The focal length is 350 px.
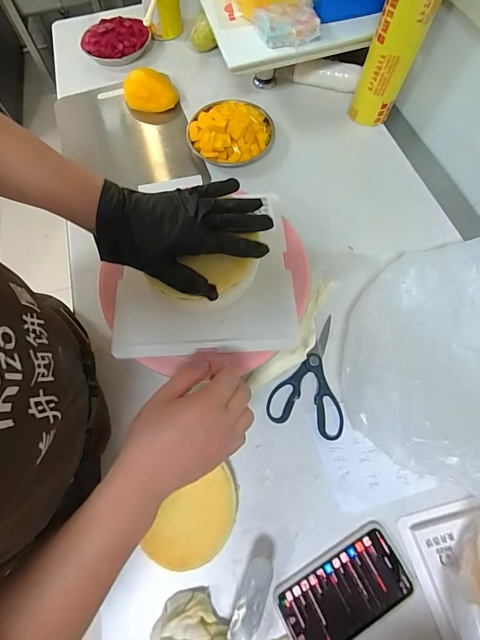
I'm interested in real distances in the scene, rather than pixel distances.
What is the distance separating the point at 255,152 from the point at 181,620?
2.369ft

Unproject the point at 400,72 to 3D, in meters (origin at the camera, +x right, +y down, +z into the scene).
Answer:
(0.299, -0.467, 0.599)

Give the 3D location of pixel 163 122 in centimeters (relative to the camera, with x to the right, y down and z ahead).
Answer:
(-18.4, -47.6, 74.7)

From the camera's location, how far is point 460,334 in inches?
23.88

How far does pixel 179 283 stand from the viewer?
14.86 inches

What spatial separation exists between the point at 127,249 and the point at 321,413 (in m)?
0.390

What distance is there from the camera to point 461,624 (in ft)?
1.527

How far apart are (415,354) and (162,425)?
36.4cm

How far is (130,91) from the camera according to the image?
0.721 m

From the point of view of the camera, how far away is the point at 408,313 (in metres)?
0.563

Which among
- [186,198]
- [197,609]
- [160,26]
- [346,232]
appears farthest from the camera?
[160,26]

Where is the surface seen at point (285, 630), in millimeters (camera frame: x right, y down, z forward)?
(48, 358, 531)

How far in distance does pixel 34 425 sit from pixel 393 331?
1.521 feet

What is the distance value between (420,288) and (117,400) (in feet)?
1.646

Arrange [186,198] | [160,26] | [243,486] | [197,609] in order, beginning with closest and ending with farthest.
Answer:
[186,198] → [197,609] → [243,486] → [160,26]

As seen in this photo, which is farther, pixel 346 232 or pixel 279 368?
pixel 346 232

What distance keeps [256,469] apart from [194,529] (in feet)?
0.365

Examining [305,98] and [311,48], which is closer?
[311,48]

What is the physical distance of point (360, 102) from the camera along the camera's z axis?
27.11 inches

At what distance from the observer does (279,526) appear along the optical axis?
1.818ft

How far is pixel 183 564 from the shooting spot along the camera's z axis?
0.511 m

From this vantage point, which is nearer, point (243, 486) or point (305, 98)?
point (243, 486)

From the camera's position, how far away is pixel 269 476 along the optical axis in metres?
0.569
